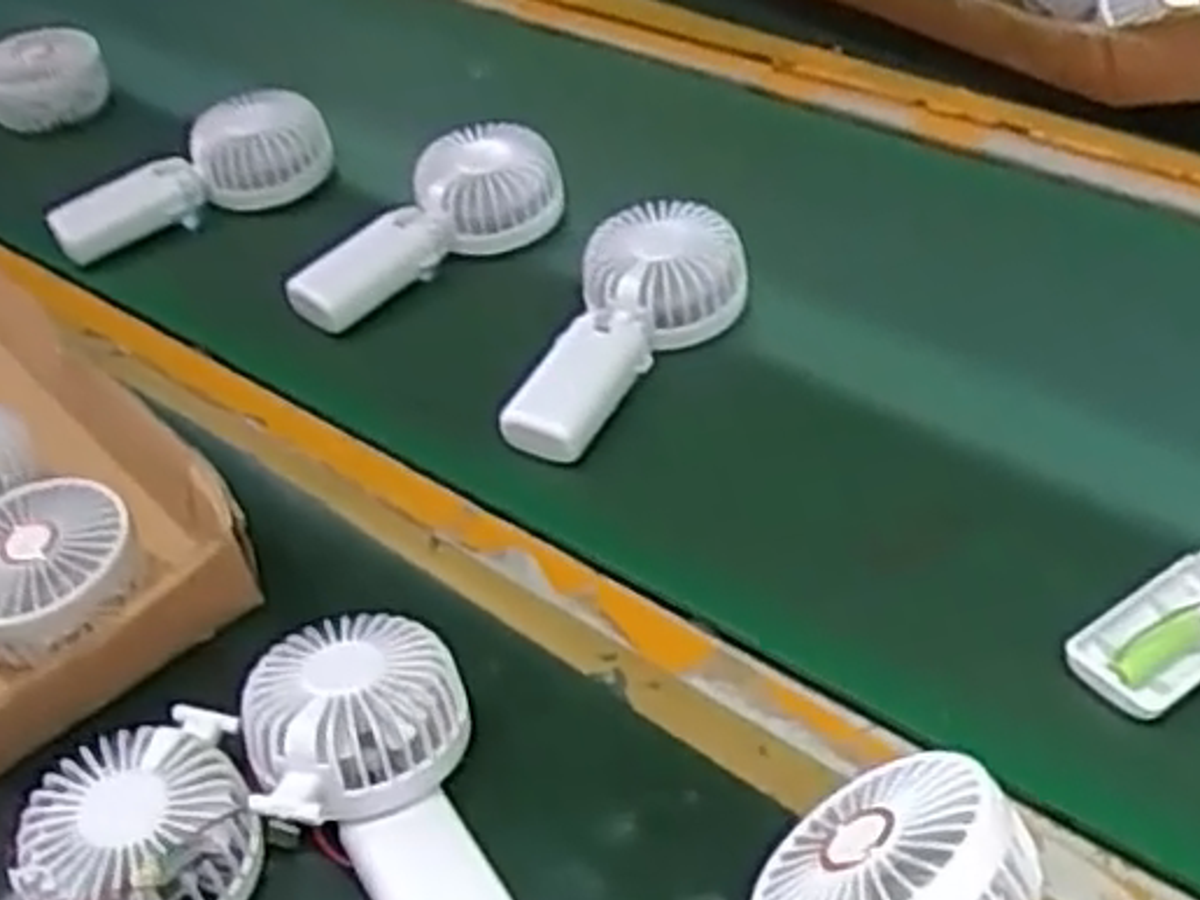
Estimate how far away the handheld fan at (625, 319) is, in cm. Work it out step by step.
Edges: (498, 429), (732, 224)
Actual size ≈ 16.1 cm
Apparent size = √((732 − 498)² + (429 − 224)²) = 311 px
Focal length ≈ 1410 px
Distance from the camera = focal length × actual size ÷ apparent size = 1410 × 16.1 ÷ 311 = 73.0 cm
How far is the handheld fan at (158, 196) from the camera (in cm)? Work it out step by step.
Edges: (46, 216), (329, 129)
Actual size ≈ 18.7 cm
Apparent size = √((329 − 46)² + (216 − 129)²) = 296 px
Distance from the camera = focal length × actual size ÷ apparent size = 1410 × 18.7 ÷ 296 = 89.1 cm
